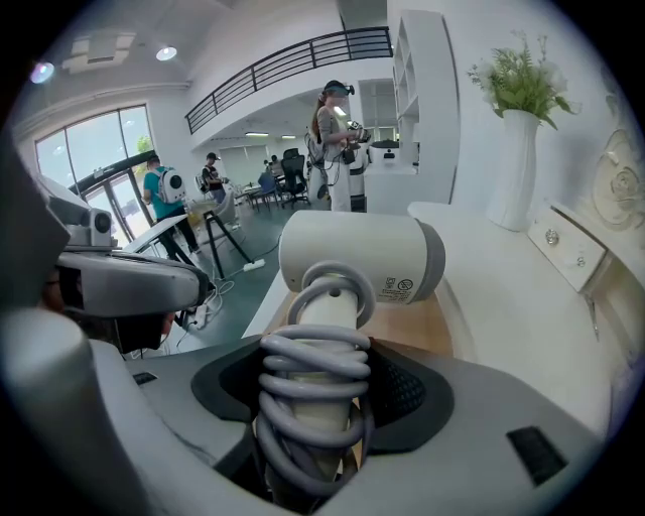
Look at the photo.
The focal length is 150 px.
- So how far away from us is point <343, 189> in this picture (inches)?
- 55.1 inches
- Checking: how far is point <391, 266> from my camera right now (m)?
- 0.085 meters
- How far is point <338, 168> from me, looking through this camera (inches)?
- 51.0 inches
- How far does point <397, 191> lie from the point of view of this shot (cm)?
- 91.9 centimeters
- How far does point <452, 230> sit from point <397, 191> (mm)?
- 855 millimeters
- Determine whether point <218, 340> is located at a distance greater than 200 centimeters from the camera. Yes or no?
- no
